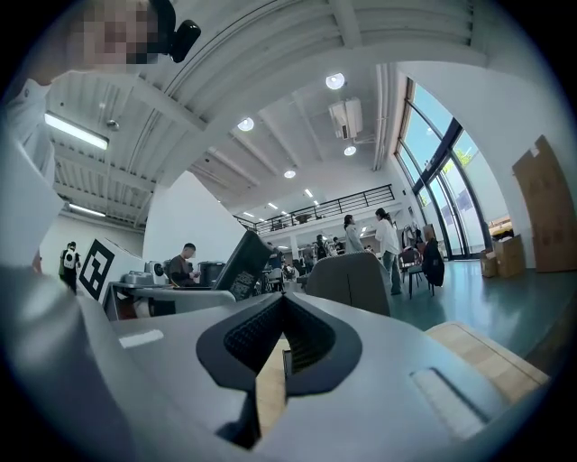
[request] Which object lies further away from the lens, the surface at 210,243 or the surface at 225,170?
[reply] the surface at 225,170
[request] Which object lies further away from the lens, the surface at 352,118 or the surface at 175,228?
[reply] the surface at 352,118
[request] Which object lies further away from the lens, the surface at 352,200 or the surface at 178,188?
[reply] the surface at 352,200
[request] Say the depth of the surface at 219,111.
[reply] 1.21 meters
